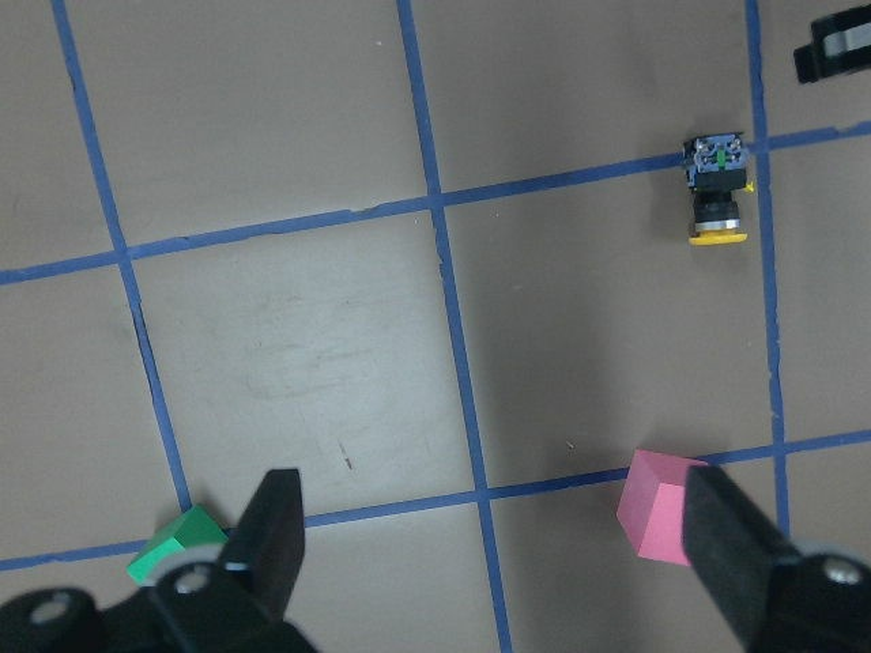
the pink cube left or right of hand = right
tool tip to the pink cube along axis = 26.7 cm
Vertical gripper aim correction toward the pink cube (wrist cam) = down
